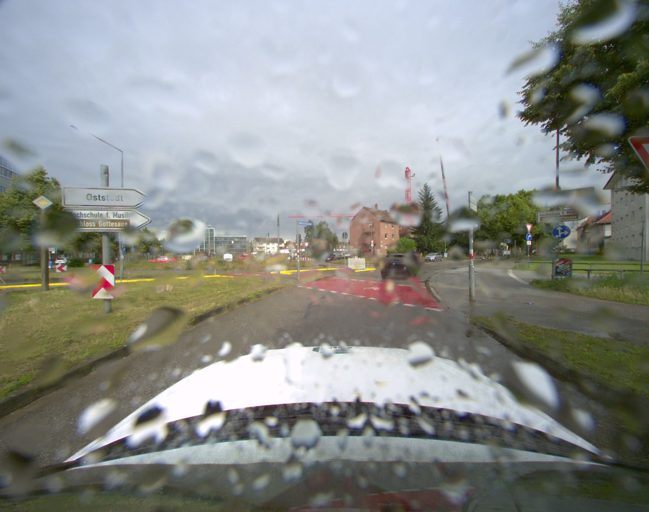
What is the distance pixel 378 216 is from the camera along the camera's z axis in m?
58.5

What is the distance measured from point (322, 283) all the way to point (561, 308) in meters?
8.88

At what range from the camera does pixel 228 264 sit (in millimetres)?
24836

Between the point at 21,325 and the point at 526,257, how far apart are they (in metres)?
16.4

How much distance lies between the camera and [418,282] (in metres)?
13.2

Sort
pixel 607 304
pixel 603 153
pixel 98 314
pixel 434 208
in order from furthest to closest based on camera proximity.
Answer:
pixel 434 208, pixel 607 304, pixel 98 314, pixel 603 153

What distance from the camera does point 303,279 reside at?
14.7 meters

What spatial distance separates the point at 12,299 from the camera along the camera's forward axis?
7.95 m

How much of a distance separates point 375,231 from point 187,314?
55.4 m

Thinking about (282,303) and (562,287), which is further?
(562,287)

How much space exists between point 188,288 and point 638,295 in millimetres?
15402

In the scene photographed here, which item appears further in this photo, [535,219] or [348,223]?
[348,223]

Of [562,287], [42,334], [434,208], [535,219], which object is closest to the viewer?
[42,334]

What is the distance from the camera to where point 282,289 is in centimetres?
1037

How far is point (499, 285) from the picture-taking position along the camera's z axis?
1094cm

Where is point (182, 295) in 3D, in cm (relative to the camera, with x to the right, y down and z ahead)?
(-511, 141, 844)

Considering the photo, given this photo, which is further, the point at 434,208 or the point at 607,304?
the point at 434,208

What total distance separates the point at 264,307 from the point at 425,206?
61.6 metres

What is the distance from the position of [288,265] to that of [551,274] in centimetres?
2316

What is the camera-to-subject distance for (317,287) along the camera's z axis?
10994mm

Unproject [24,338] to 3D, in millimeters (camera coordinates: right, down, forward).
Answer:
(-5005, 1357, 3995)

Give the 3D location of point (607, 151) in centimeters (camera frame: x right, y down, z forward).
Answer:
(334, -123, 291)

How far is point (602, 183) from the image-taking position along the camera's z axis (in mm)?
2976
